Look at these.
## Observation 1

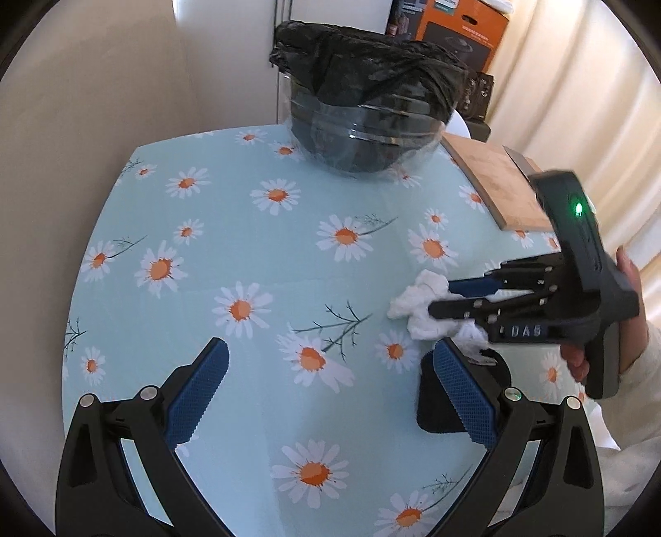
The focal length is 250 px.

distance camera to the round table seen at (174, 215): 10.2 inches
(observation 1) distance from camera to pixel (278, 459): 6.0 inches
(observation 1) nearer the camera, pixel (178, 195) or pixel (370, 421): pixel (370, 421)
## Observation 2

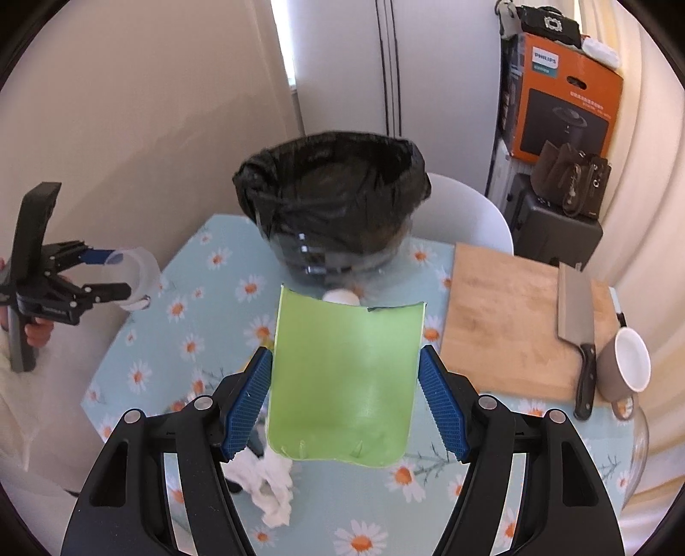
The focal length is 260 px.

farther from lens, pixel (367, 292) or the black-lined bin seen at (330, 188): the black-lined bin seen at (330, 188)
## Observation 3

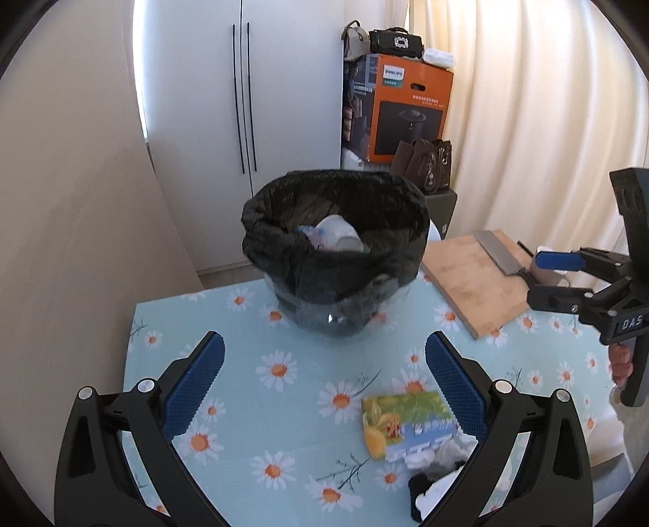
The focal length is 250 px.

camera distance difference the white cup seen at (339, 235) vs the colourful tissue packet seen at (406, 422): 6.6 inches
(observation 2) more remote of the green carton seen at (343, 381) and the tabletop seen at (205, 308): the tabletop
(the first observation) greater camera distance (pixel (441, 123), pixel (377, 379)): pixel (441, 123)
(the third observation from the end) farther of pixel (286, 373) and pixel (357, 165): pixel (357, 165)
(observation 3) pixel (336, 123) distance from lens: 45.6 inches
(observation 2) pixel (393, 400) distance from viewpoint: 4.3 inches
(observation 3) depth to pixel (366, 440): 9.5 inches
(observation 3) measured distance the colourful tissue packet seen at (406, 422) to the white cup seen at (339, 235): 11.5 inches
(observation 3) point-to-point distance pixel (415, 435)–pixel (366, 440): 2.3 inches
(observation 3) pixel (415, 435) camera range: 8.6 inches
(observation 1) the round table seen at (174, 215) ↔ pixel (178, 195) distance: 1.4 inches
